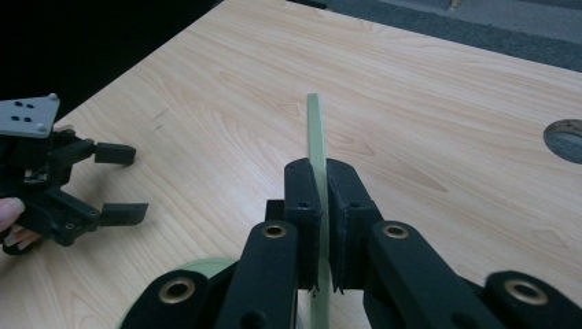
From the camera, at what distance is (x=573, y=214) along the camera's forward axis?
0.221 metres

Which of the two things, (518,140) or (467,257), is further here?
(518,140)

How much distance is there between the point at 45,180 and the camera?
255 millimetres

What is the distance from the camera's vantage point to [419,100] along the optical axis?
1.031 ft

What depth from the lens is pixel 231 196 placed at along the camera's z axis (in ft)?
0.982

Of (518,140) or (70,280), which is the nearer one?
(518,140)

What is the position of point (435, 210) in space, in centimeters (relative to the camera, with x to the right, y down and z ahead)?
(12.0, 3.8, 24.6)

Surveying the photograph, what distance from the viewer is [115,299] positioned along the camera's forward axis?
0.874 ft

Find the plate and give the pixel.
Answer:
(207, 267)

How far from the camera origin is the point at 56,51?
0.629 m

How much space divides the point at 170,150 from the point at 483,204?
0.326 meters

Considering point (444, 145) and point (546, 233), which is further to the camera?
point (444, 145)

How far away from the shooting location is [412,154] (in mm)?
280

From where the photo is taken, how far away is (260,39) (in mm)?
449

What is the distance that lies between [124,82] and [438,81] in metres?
0.448

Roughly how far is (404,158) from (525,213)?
0.328 ft

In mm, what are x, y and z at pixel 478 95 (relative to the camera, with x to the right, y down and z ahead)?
(191, -70, 302)

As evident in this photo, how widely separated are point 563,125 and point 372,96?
174 mm
